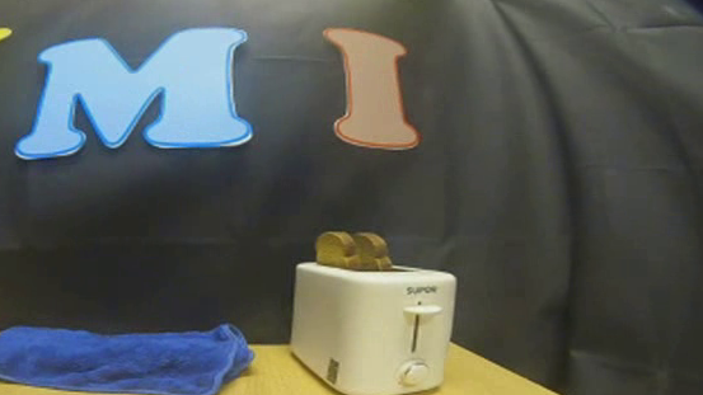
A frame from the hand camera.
How far would I have to move to get from the toaster located at x=373, y=328 to the towel located at x=104, y=361 in a straight line (centimetres)? Digits only. 29.8
What's the range from the camera to point x=360, y=135 (centimetres)? Digits only. 68.8
i need the depth for the toaster located at x=373, y=328
[centimetres] Digits only. 38.3
Estimate the real-world distance between point x=437, y=259 and point x=362, y=107. [centimetres] Digits only. 32.2
What depth does the camera see the towel located at x=104, y=361 at (centimetres)? Digits only. 35.0
Work out how far point x=406, y=126 is from point x=360, y=135. [centimetres] Digits only. 9.8
How far from the camera would you say point x=406, y=126 is (centimetres)? Digits only. 72.9
I'd like to know which is nearer the camera: point x=411, y=330 or point x=437, y=259. point x=411, y=330
